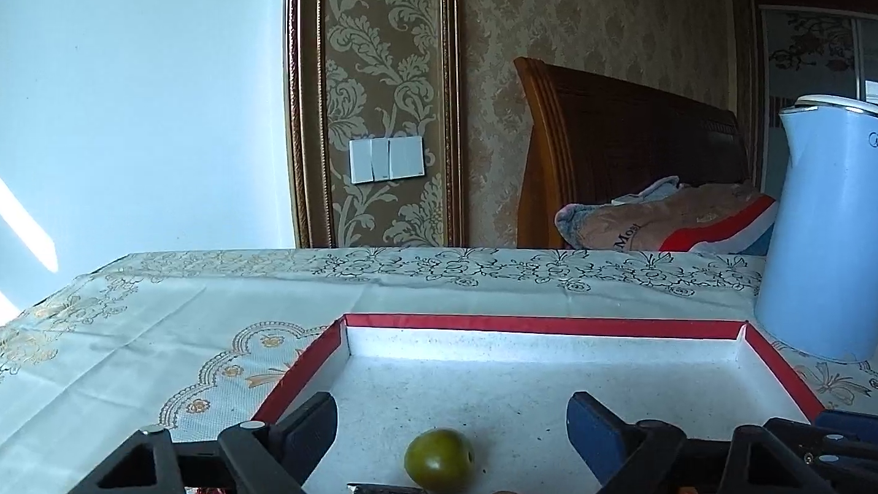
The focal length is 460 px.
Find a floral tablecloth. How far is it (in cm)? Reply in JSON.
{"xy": [150, 323], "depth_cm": 40.0}
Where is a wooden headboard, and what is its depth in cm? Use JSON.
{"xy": [616, 151], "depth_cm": 132.9}
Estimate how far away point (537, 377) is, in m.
0.31
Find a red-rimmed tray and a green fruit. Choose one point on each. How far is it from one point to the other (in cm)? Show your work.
Red-rimmed tray: at (543, 325), depth ≈ 32.5 cm
Green fruit: at (439, 459), depth ≈ 20.7 cm
Difference across the image ≈ 9.0 cm
Depth difference = 32.5 − 20.7 = 11.8 cm
Straight-line distance = √(difference across the image² + depth difference²) = √(9.0² + 11.8²) = 14.8 cm
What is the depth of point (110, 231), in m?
0.69
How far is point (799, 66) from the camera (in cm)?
239.3
